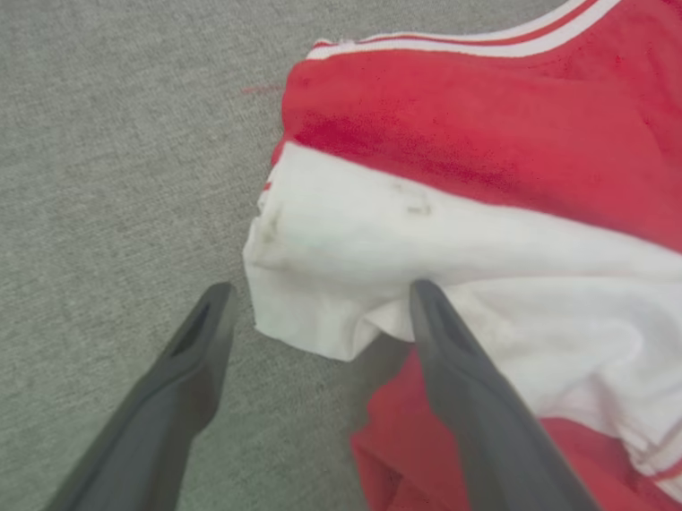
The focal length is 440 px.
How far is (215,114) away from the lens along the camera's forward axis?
0.153 m

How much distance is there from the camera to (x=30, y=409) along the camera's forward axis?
11.5 cm

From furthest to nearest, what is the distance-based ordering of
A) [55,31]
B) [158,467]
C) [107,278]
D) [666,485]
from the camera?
[55,31], [107,278], [666,485], [158,467]

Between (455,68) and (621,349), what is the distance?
0.319 ft

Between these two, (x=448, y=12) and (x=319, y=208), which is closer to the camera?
(x=319, y=208)

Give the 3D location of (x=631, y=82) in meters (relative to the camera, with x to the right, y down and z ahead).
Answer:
(0.114, -0.068, 0.169)

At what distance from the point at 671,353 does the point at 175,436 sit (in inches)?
4.28

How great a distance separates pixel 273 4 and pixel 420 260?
0.135 meters

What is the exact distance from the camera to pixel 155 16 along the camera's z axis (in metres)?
0.167

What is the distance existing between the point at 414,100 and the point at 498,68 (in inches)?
1.58

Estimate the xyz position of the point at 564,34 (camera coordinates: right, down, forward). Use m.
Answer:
(0.091, -0.091, 0.177)

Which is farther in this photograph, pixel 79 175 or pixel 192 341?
pixel 79 175

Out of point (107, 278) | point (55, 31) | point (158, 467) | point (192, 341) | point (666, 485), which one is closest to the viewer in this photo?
point (158, 467)

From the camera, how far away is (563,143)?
130 mm

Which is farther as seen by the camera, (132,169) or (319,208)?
(132,169)

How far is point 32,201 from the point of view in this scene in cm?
13.4

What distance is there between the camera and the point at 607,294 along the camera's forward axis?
100mm

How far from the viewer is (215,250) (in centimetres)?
13.7

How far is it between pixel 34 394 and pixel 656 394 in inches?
6.27

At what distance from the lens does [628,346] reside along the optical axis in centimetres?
10.1

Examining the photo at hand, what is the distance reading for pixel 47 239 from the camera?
0.429 feet

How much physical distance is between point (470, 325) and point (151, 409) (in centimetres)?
7.1

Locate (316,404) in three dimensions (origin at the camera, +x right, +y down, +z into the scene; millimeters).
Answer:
(-7, 43, 126)
